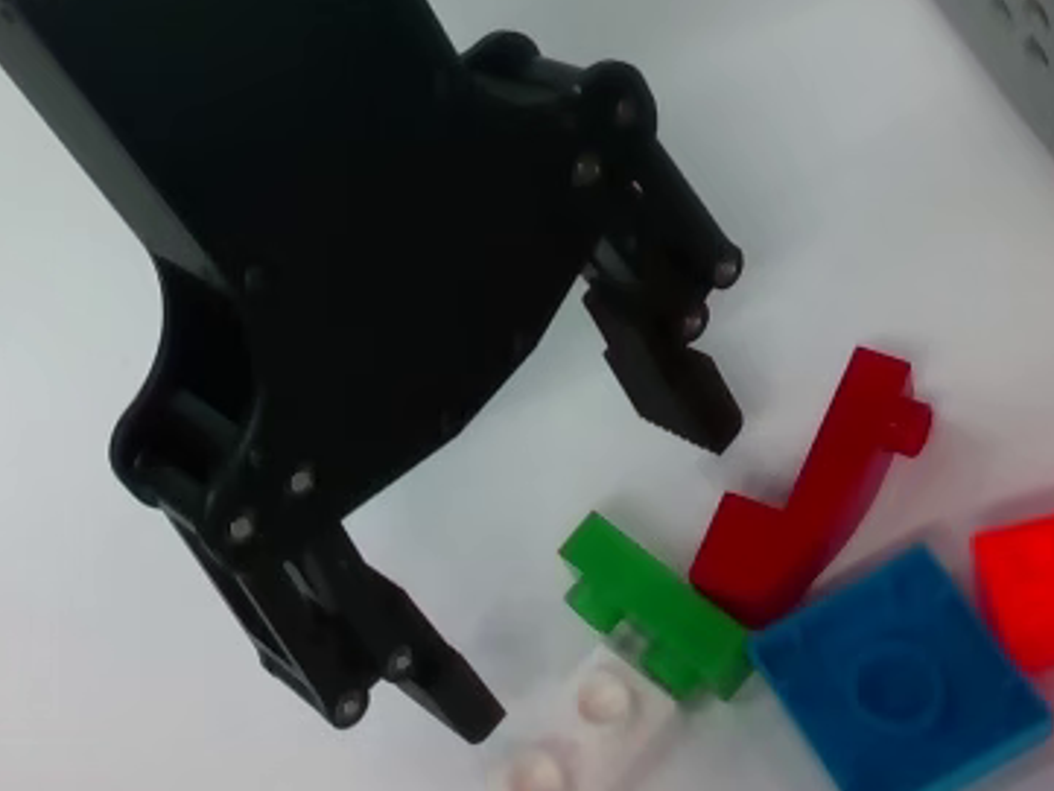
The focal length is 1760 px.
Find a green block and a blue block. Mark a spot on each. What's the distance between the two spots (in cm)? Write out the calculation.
Green block: at (626, 588), depth ≈ 28.1 cm
Blue block: at (912, 704), depth ≈ 25.9 cm
Gap across the image ≈ 3.9 cm
Depth gap = 28.1 - 25.9 = 2.2 cm
Distance = √(gap across the image² + depth gap²) = √(3.9² + 2.2²) = 4.5 cm
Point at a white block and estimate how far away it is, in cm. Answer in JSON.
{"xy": [585, 739], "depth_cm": 28.2}
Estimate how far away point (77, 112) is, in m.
0.186
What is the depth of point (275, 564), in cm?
22.1
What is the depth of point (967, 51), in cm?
32.6
